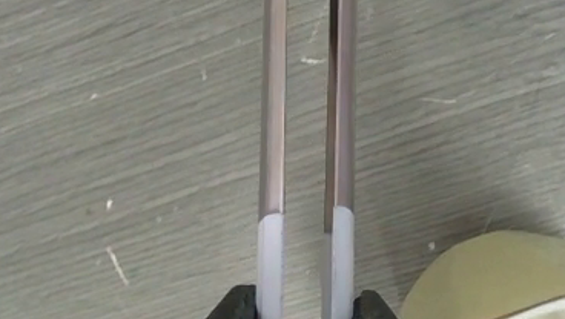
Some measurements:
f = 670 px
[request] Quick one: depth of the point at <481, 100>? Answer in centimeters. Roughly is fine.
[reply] 24
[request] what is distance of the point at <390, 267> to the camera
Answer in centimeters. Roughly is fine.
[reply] 25
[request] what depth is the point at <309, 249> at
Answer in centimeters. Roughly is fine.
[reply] 25
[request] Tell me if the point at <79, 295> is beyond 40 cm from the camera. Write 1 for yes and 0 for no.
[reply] 0
